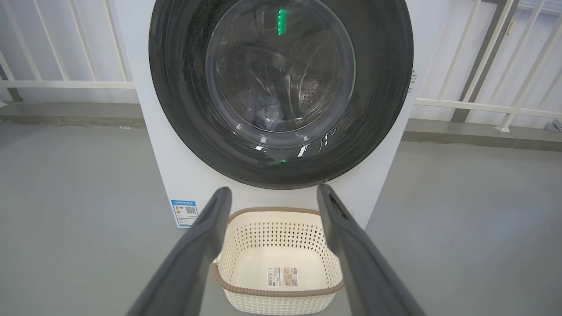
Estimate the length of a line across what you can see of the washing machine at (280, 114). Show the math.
Physical span ≈ 55.4 cm
Edges: (143, 114), (408, 114)
Span in pixels = 408 − 143 = 265 px
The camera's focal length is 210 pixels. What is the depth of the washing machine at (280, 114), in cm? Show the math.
Depth = focal length × physical span / span in pixels = 210 × 55.4 / 265 = 43.9 cm
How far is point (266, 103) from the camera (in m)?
0.453
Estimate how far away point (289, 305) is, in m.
0.382
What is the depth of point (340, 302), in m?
0.474
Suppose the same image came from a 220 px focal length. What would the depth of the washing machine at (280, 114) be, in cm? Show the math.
Depth = focal length × physical span / span in pixels = 220 × 55.4 / 265 = 46.0 cm
